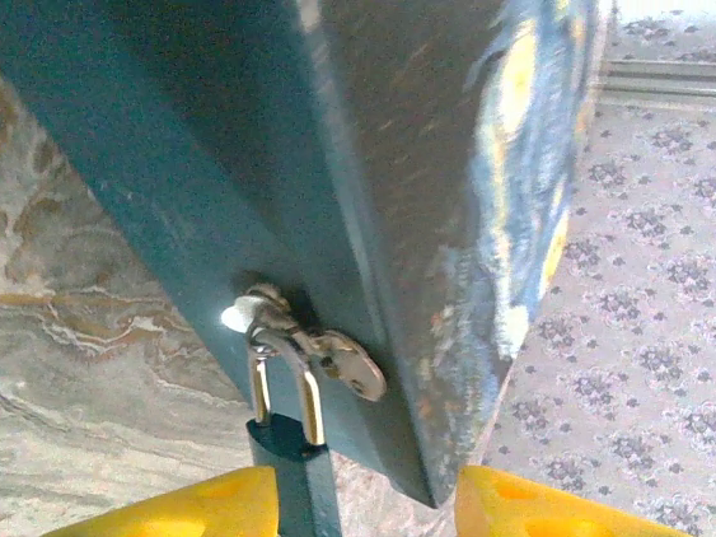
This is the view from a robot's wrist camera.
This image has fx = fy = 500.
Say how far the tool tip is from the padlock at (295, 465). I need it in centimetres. 1.4
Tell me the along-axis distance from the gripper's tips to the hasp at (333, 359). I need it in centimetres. 1.6
